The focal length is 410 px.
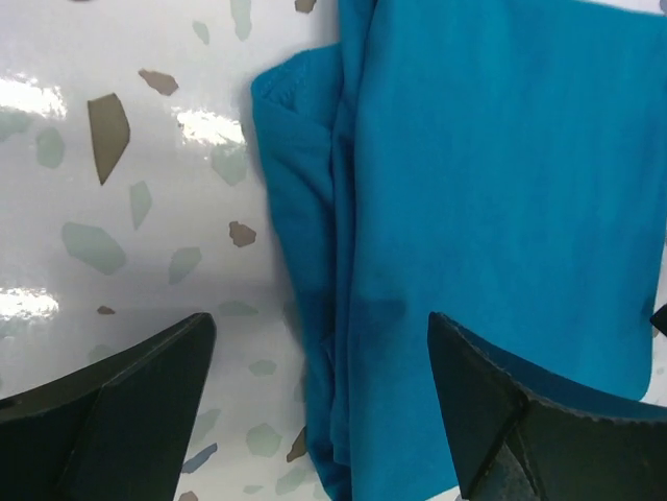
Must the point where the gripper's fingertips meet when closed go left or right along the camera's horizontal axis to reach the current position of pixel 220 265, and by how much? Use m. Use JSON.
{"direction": "left", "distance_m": 0.036}

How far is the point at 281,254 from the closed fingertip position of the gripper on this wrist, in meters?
0.030

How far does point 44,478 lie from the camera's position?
2.49 inches

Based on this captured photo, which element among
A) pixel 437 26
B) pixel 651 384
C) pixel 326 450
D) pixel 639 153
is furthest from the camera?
pixel 651 384

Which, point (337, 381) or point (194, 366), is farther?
point (337, 381)

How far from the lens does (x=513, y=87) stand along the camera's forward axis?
0.584 feet

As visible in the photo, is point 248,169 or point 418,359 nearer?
point 248,169

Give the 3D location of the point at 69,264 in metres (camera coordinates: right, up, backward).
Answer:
(-0.086, -0.003, -0.128)

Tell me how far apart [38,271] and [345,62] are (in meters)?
0.123

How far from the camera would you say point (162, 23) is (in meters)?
0.124

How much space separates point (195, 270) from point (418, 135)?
0.098 m

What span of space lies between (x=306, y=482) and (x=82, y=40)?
0.194 metres

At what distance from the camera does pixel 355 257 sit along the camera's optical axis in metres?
0.152

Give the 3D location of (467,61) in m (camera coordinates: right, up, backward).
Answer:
(0.051, 0.078, -0.163)

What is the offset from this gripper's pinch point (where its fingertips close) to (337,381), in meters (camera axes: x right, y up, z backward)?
(0.007, -0.028, -0.017)

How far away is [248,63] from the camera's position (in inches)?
5.40

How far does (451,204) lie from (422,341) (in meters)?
0.059

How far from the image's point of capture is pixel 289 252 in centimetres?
15.5

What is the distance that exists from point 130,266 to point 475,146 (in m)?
0.143

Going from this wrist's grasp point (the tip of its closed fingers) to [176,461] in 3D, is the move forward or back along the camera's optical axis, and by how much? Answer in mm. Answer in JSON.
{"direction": "back", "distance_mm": 33}

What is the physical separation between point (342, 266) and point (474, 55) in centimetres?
10.1

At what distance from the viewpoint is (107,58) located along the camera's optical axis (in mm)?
120

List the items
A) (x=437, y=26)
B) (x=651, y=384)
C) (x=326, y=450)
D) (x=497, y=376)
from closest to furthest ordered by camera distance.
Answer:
(x=497, y=376), (x=437, y=26), (x=326, y=450), (x=651, y=384)

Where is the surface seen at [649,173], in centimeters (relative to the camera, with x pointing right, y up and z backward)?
(17.8, 4.6, -23.1)

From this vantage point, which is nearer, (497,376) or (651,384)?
(497,376)

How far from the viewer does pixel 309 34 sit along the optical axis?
144mm

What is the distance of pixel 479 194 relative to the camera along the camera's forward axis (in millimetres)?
181
